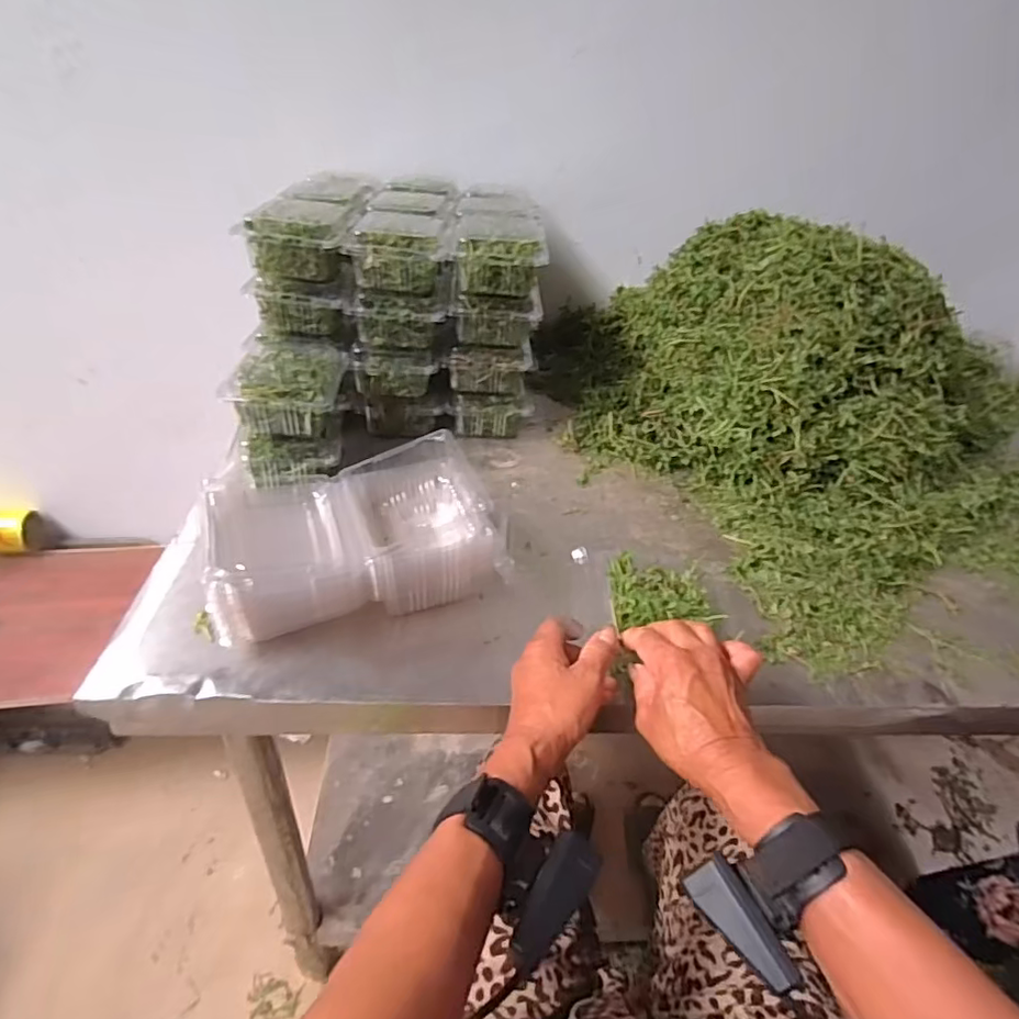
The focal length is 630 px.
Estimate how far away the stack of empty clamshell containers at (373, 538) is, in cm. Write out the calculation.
Endpoints: (203, 585), (500, 522)
Actual span ≈ 27.8 cm
Span in the image = sqrt((500 - 203)^2 + (585 - 522)^2) = 304 px
Depth = focal length * actual span / span in the image = 630 * 27.8 / 304 = 57.6 cm
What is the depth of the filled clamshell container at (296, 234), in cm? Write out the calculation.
Endpoints: (242, 228), (347, 228)
Actual span ≈ 12.2 cm
Span in the image = 347 - 242 = 105 px
Depth = focal length * actual span / span in the image = 630 * 12.2 / 105 = 73.2 cm
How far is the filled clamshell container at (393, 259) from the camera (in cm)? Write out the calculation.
Endpoints: (350, 253), (448, 253)
Actual span ≈ 11.5 cm
Span in the image = 448 - 350 = 98 px
Depth = focal length * actual span / span in the image = 630 * 11.5 / 98 = 73.9 cm
